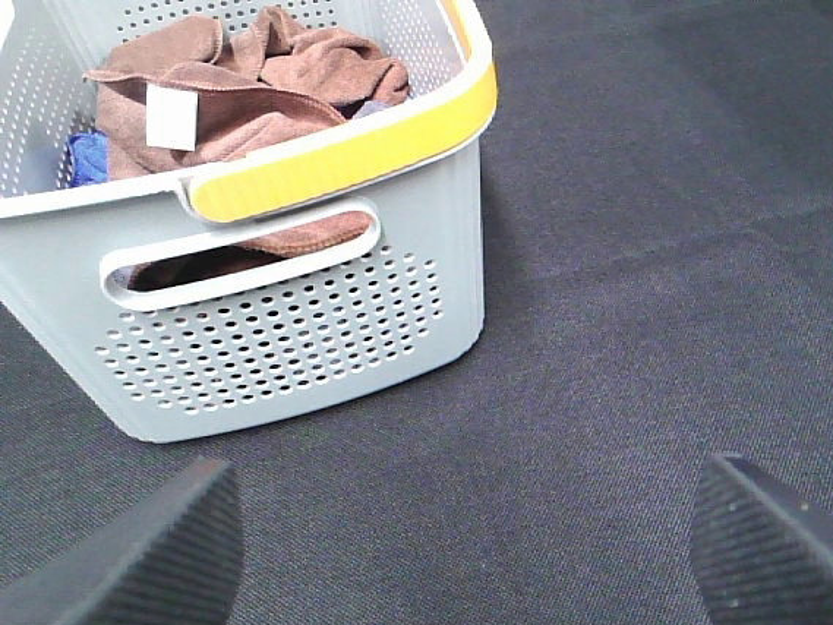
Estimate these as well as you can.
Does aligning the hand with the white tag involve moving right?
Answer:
No.
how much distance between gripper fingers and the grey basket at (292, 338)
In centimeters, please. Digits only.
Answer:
26.7
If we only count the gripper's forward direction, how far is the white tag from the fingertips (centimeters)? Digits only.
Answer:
32.8
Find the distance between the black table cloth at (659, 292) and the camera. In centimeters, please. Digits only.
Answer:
47.5
